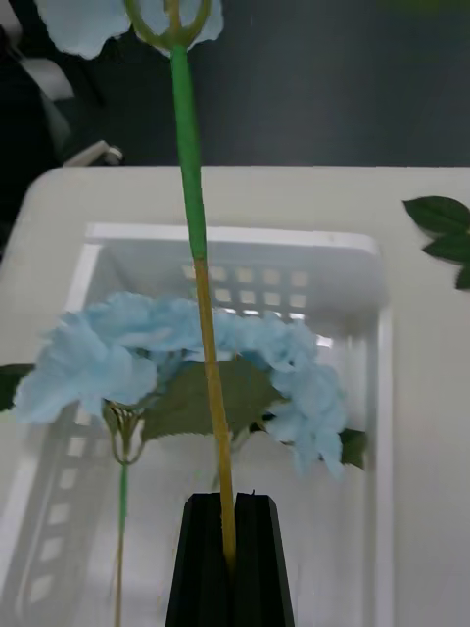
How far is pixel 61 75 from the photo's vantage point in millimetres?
1626

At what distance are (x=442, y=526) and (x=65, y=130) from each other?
1086mm

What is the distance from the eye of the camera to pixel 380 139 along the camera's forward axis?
1.434 meters

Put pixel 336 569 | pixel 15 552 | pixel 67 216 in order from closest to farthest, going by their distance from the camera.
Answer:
pixel 15 552 → pixel 336 569 → pixel 67 216

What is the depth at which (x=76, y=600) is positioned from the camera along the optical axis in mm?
328

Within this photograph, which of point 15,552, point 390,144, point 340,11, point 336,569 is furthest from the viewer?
point 340,11

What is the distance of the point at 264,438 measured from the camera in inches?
14.18

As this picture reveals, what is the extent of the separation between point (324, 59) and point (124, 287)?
5.587 feet

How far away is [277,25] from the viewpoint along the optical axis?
1.738m

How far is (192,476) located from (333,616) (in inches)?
6.23

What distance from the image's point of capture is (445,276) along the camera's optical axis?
40.2 centimetres

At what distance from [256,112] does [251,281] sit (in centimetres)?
144.1

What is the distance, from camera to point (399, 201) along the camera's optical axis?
442mm

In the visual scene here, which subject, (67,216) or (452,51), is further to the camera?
(452,51)

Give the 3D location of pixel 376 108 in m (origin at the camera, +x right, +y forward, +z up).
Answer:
(0.561, 1.491, 0.806)

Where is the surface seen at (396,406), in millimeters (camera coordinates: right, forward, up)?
(154, 362, -87)

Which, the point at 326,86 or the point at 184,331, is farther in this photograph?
the point at 326,86

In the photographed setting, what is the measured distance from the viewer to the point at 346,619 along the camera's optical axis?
0.996ft

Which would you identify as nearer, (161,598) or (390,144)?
(161,598)

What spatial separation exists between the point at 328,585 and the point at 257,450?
0.121 meters

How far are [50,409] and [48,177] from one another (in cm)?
41.4

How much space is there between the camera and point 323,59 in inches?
63.95

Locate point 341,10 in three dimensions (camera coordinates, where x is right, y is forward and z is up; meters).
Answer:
(0.491, 1.723, 1.380)
